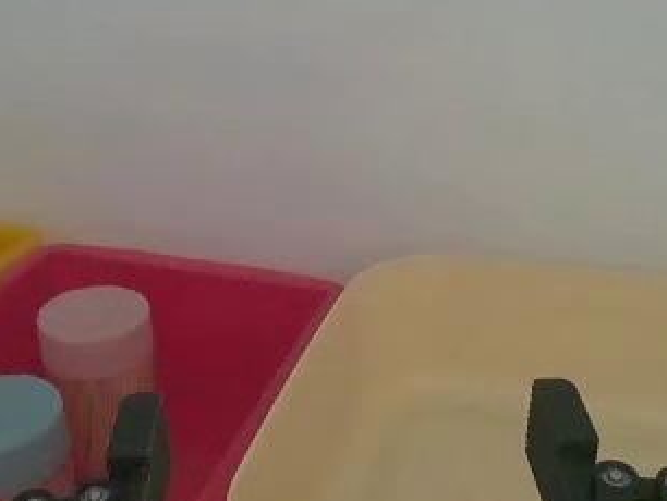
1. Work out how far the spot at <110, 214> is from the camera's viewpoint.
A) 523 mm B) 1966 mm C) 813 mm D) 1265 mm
A)
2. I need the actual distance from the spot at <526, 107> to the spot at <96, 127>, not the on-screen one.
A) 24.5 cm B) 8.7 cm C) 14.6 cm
A)
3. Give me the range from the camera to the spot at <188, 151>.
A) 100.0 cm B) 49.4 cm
B)
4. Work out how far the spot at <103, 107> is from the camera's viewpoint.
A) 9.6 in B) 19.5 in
B)
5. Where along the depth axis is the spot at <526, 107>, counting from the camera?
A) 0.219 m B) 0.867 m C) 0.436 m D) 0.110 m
C)
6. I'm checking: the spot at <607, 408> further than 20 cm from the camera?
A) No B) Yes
B)
